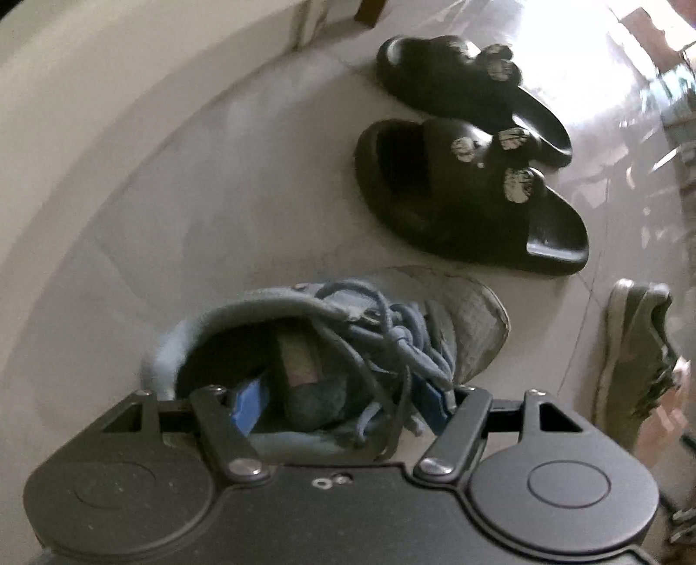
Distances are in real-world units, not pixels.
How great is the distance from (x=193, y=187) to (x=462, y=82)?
0.251m

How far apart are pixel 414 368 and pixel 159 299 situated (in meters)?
0.163

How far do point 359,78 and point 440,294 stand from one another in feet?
0.714

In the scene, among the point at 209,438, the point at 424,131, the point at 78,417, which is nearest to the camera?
the point at 209,438

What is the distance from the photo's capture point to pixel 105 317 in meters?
0.173

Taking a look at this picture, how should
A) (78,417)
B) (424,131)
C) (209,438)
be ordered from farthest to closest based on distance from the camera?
(424,131)
(78,417)
(209,438)

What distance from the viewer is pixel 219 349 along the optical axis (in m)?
0.151

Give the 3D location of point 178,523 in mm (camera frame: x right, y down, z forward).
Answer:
(-31, 41, 43)

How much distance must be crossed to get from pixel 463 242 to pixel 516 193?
0.056 m

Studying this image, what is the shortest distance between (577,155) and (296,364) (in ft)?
1.607

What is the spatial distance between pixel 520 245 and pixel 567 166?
0.240 metres

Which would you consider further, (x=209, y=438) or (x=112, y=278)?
(x=112, y=278)

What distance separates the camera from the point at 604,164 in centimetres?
38.7

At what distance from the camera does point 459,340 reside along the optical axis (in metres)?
0.198

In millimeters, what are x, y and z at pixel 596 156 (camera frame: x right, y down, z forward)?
(423, -240, 379)

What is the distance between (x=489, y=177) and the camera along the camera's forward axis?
0.662 feet

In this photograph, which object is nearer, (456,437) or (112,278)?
(456,437)

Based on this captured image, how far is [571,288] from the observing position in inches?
11.87

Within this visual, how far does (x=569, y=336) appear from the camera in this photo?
29.1 centimetres

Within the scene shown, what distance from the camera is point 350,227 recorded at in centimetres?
23.1

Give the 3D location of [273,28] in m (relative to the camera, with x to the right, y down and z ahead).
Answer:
(-0.055, -0.210, 0.181)

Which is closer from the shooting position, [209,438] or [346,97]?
[209,438]

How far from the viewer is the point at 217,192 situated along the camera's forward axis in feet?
0.676
